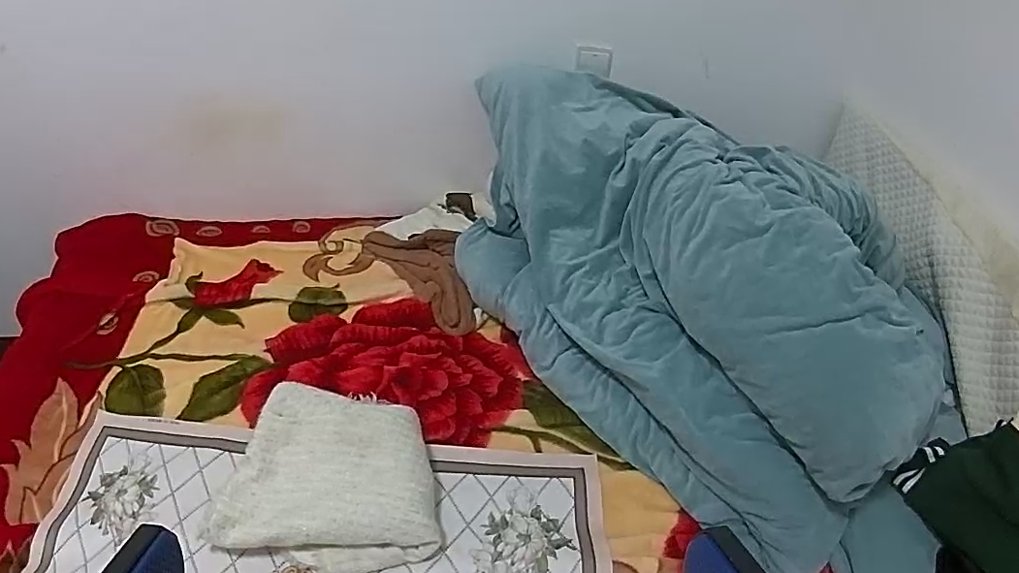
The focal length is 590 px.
Which side of the light blue cloth at pixel 710,297 is the fuzzy white knit garment at pixel 333,485 on in the image, left or right?
=> left
Is the fuzzy white knit garment at pixel 333,485 thinner than 10 centimetres across?
=> nope
To put the light blue cloth at pixel 710,297 at the fuzzy white knit garment at pixel 333,485, which way in the frame must it move? Answer with up or down.
=> down
